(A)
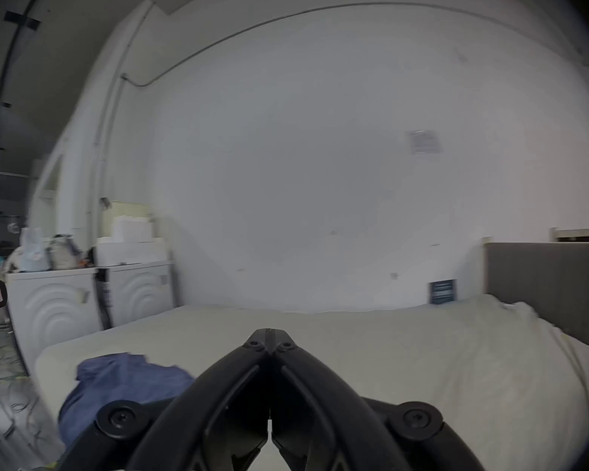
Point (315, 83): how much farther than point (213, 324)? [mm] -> 330 mm
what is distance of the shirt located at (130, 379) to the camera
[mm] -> 416 mm
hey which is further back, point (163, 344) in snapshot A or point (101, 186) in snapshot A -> point (101, 186) in snapshot A
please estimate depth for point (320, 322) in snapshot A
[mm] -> 996 mm
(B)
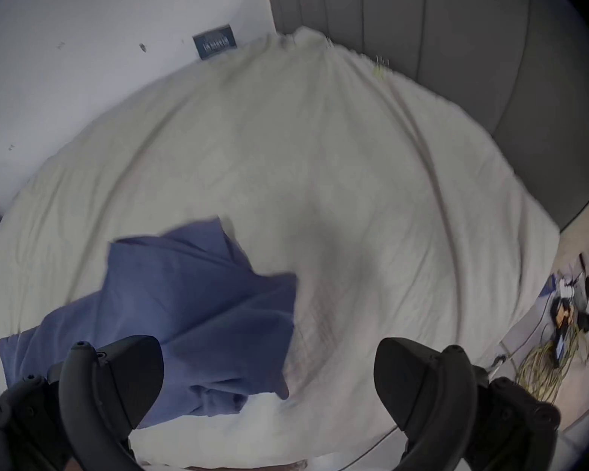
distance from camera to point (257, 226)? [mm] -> 208 mm
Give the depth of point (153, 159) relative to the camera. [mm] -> 278 mm
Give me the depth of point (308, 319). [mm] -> 167 mm
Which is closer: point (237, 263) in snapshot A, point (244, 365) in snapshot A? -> point (244, 365) in snapshot A
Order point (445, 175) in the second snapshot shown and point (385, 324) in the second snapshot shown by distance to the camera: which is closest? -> point (385, 324) in the second snapshot shown
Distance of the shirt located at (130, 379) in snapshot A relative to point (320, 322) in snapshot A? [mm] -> 849 mm
